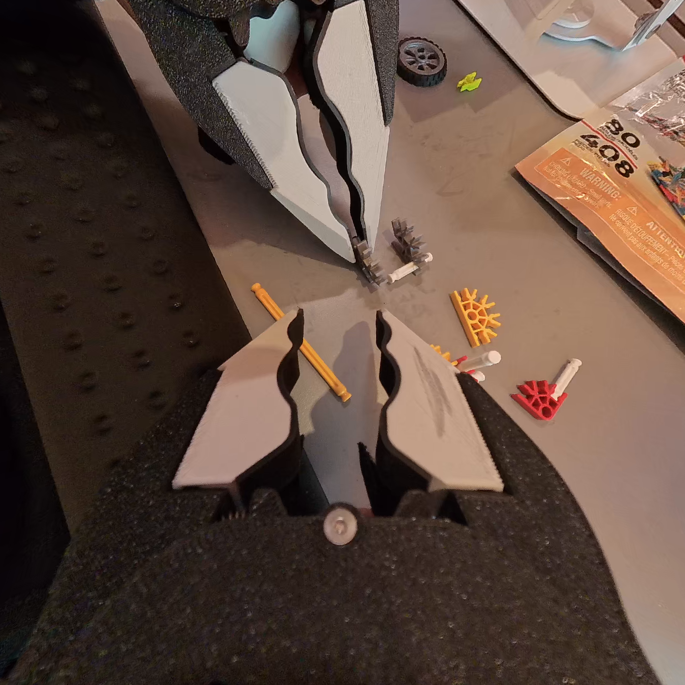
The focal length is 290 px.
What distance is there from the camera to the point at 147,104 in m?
0.199

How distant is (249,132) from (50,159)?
0.422 feet

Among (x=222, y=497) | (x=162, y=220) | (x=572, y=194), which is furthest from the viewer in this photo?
(x=572, y=194)

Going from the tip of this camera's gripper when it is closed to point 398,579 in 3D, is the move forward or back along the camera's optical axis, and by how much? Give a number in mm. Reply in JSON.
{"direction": "back", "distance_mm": 107}

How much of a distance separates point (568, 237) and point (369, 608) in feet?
0.858

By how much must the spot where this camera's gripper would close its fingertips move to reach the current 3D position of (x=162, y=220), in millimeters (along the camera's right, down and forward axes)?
(-100, -53, 6)

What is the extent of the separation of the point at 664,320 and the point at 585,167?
124 mm

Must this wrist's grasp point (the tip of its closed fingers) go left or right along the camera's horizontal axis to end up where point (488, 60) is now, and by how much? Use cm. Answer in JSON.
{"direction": "right", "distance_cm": 12.7}

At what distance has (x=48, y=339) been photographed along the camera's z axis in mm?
135

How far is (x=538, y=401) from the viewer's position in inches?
6.72

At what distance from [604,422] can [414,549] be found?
198 mm

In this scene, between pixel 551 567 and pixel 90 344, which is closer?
pixel 551 567

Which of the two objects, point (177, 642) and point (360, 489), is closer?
point (177, 642)

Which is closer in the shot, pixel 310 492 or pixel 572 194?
pixel 310 492

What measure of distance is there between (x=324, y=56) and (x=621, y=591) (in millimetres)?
293

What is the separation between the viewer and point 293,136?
0.405 feet

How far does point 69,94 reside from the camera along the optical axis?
170mm

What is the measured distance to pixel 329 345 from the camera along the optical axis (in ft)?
0.561

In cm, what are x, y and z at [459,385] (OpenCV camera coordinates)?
(3.6, 1.3, 8.9)

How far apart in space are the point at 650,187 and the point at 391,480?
0.306 m

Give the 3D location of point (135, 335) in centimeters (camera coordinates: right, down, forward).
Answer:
(-10.1, -0.4, 14.0)

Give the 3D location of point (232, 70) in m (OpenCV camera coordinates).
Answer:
(-0.040, -0.100, 0.105)

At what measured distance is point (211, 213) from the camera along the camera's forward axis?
0.603ft

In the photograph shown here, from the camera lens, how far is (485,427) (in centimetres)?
7.5

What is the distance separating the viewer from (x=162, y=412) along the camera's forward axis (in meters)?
0.133

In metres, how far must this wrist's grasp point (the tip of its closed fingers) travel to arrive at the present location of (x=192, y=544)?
0.118

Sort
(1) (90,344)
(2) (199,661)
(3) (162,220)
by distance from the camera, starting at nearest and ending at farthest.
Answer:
(2) (199,661) < (1) (90,344) < (3) (162,220)
